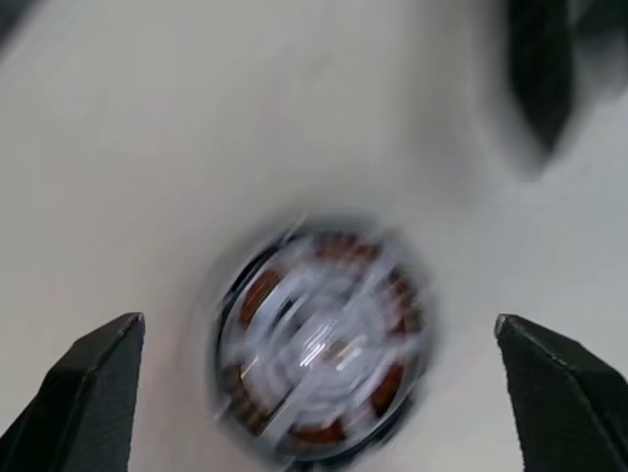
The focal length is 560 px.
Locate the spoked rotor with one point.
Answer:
(318, 335)

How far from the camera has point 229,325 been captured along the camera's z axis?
0.172m

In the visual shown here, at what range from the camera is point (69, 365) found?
78 millimetres

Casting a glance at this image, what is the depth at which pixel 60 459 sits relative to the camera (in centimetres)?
6.4

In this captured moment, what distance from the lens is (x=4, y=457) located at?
63 mm

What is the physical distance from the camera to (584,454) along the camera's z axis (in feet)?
0.255

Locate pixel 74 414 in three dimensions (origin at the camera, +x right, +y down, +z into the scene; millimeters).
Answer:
(-31, 23, 69)

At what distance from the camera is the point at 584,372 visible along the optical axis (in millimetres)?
84

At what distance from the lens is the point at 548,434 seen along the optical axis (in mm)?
88

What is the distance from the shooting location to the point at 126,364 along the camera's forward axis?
9.2 cm
